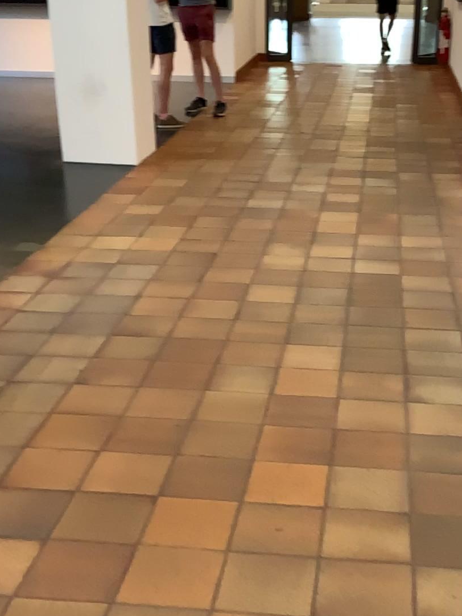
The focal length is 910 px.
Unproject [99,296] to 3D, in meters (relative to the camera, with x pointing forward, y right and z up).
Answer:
(4.37, -0.62, 0.06)

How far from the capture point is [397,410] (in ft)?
10.6

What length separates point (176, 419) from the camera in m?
3.19

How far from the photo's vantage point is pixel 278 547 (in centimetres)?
249

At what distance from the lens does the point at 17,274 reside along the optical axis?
4731 mm

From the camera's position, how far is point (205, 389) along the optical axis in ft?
11.2

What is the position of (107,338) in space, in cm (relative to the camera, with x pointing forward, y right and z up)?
(388, -52, -13)

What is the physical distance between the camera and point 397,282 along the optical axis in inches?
177

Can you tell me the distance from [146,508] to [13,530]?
374 mm

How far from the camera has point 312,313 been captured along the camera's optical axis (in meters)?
4.13

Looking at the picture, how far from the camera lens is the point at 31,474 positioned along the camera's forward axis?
2856 millimetres

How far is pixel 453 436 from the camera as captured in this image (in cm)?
306

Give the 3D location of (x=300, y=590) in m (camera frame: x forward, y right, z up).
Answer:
(2.31, 0.18, -0.73)
